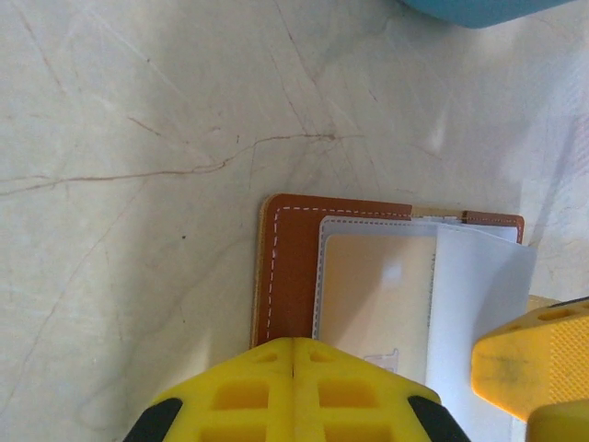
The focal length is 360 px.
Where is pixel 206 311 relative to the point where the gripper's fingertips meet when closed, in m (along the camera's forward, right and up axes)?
(-0.010, -0.020, 0.015)

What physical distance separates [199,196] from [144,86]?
0.024 metres

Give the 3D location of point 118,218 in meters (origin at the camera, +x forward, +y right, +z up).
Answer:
(0.069, -0.033, 0.001)

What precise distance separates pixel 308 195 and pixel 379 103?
4.5cm

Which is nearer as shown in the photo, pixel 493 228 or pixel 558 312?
pixel 558 312

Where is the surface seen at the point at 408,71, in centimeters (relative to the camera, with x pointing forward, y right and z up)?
(12.5, 4.1, 5.2)

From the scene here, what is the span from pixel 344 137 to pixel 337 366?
64mm

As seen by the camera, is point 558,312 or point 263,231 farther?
point 558,312

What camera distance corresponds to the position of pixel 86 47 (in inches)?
2.52

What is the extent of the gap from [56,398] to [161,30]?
7.3cm

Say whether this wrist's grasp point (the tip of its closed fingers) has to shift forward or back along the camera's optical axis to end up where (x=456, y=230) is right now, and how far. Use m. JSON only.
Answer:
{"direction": "forward", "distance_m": 0.046}

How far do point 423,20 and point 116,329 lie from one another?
0.137 meters

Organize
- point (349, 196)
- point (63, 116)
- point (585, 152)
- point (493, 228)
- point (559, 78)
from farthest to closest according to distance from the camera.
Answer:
point (585, 152)
point (559, 78)
point (493, 228)
point (349, 196)
point (63, 116)

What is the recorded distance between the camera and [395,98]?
12.1 centimetres

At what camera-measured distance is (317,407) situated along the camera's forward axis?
0.198ft

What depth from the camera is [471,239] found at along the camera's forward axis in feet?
0.483

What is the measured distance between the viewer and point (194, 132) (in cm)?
7.8

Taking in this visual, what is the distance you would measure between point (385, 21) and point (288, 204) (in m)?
0.072

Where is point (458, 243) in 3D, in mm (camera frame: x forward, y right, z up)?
(140, 66, -8)

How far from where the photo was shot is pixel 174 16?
0.240ft

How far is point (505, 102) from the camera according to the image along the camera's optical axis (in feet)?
0.584

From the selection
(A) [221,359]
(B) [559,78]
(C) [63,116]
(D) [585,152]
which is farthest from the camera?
(D) [585,152]

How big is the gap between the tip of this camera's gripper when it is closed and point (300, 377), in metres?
0.023

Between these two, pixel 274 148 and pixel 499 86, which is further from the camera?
pixel 499 86

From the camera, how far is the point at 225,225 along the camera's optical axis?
8.4 cm

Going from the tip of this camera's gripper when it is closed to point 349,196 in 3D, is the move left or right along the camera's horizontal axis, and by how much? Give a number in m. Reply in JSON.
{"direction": "right", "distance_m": 0.017}

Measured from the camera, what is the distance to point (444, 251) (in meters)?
0.131
